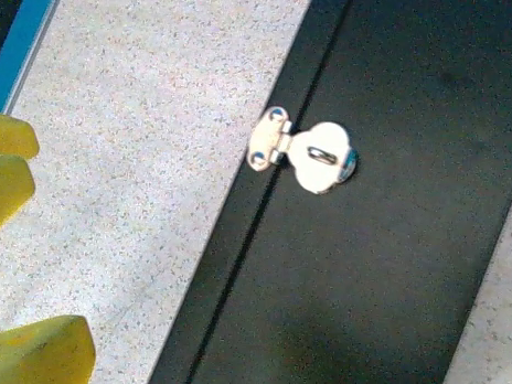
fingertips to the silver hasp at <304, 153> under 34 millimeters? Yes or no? no
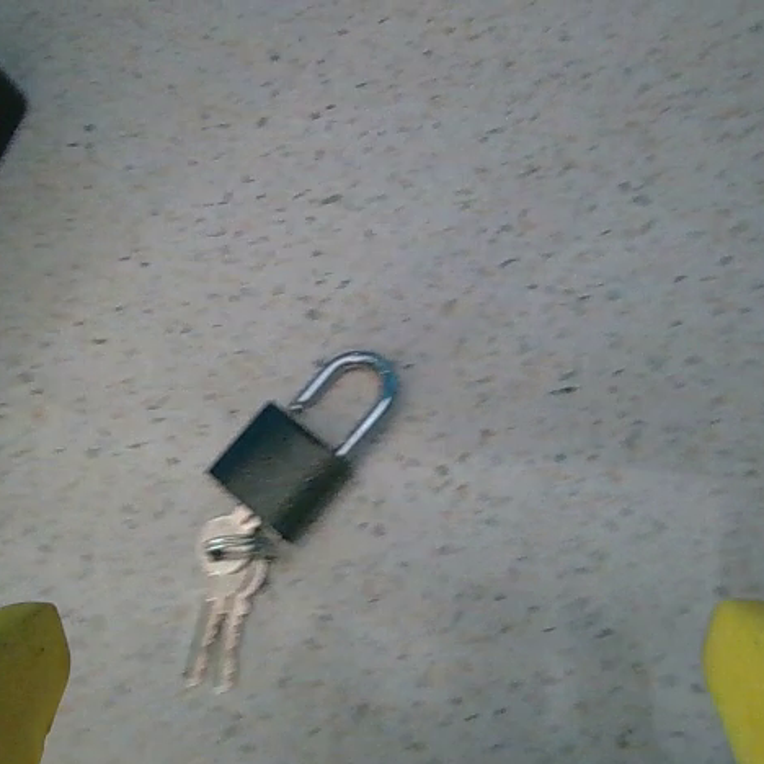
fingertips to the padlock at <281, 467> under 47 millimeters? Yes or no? no
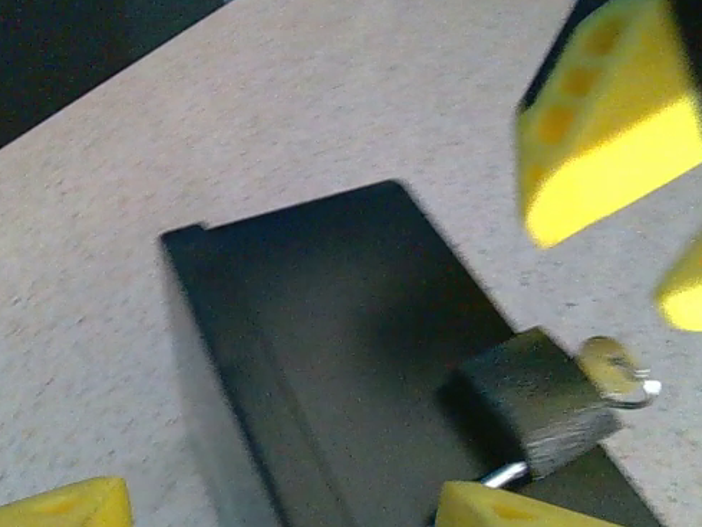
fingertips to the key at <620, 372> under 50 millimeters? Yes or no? no
